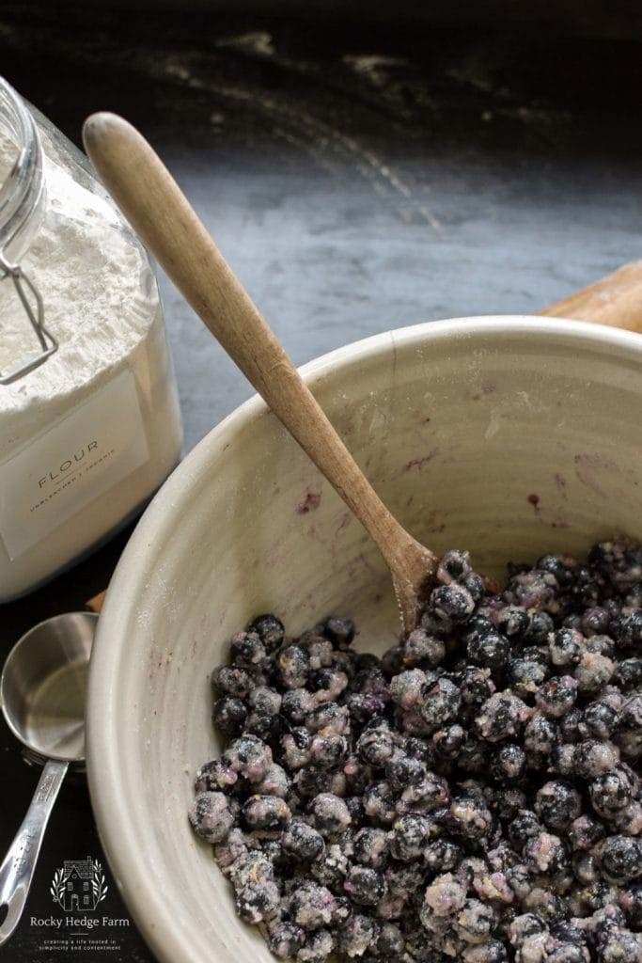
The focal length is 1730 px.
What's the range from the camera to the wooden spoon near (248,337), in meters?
0.645 m.
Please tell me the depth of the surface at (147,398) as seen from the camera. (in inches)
29.7 in.
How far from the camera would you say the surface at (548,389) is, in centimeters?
71.9 cm.
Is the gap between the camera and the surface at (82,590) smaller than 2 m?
Yes.
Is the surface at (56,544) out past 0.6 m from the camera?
Yes.
